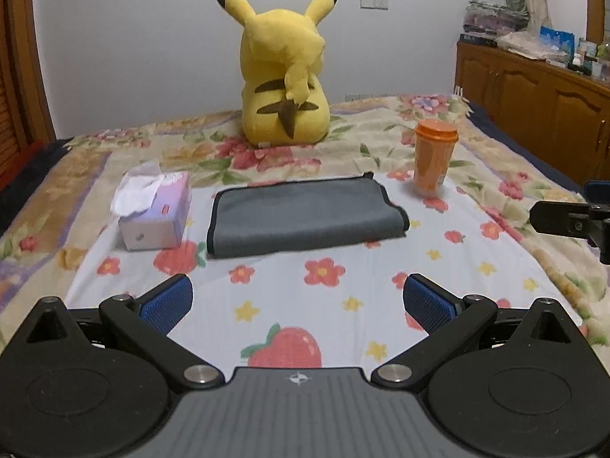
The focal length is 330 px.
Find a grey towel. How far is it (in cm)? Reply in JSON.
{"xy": [254, 221], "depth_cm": 50.2}
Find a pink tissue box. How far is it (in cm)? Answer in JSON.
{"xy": [156, 229], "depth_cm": 44.6}
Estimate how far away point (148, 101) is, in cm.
165.3
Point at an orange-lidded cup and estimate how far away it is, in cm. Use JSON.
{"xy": [435, 137], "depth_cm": 52.2}
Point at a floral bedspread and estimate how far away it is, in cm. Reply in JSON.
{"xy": [33, 262], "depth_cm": 41.7}
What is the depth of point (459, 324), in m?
0.078
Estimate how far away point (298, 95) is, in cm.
75.3
